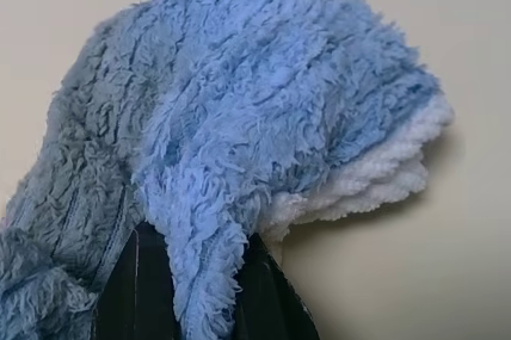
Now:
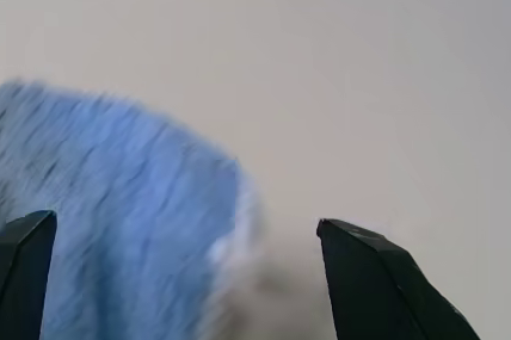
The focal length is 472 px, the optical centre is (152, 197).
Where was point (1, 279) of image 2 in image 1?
on the gripper
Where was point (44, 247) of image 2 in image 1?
on the gripper
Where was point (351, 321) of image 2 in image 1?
on the gripper
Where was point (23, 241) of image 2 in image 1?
on the gripper
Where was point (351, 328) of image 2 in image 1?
on the gripper
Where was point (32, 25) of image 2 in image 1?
out of view
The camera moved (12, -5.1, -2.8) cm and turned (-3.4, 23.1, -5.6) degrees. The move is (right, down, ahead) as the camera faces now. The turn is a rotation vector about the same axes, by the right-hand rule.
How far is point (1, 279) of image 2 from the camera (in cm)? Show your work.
In image 1: it moves with the camera, so can't triangulate
Depth by eye ≈ 8.7 cm
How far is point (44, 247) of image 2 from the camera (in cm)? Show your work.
In image 1: it moves with the camera, so can't triangulate
Depth by eye ≈ 11.4 cm
